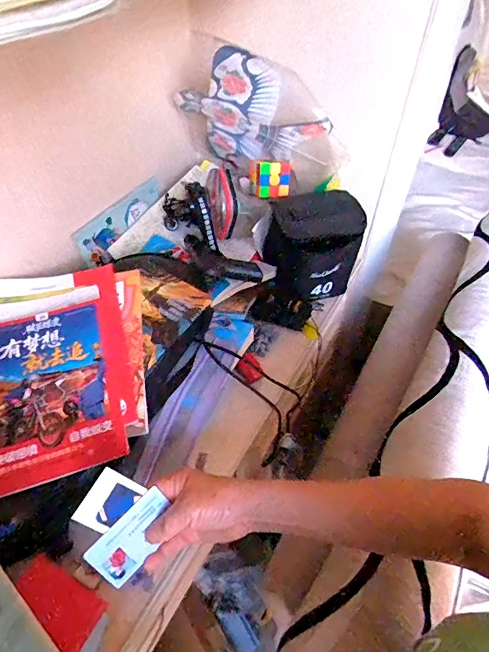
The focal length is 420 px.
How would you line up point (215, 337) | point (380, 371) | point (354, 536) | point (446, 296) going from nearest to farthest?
1. point (354, 536)
2. point (215, 337)
3. point (380, 371)
4. point (446, 296)

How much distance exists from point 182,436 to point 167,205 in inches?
17.09

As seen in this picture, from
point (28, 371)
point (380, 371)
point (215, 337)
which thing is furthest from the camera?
point (380, 371)

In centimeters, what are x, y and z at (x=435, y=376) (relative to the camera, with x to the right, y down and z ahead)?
(28.9, 7.6, 63.4)

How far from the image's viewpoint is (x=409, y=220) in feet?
5.492

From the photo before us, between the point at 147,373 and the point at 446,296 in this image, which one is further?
the point at 446,296

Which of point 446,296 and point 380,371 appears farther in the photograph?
point 446,296

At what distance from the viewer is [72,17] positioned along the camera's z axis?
262mm

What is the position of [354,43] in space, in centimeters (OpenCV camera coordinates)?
(18.0, -46.0, 68.2)

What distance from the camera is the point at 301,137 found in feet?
2.282

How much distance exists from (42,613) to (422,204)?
1.778m

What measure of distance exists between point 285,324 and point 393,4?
0.492 m

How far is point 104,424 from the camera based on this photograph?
1.634 ft

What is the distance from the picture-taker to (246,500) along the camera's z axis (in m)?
0.401

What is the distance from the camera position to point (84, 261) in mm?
697

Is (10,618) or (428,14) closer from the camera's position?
(10,618)

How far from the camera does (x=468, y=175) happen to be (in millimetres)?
1955

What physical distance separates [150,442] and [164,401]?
5.6 centimetres

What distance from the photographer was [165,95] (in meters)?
0.759

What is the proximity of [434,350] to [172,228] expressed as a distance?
0.501 meters

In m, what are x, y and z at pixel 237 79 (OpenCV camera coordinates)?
(-0.010, -0.372, 0.631)

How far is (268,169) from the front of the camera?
0.700m

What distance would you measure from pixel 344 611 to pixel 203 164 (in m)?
0.765
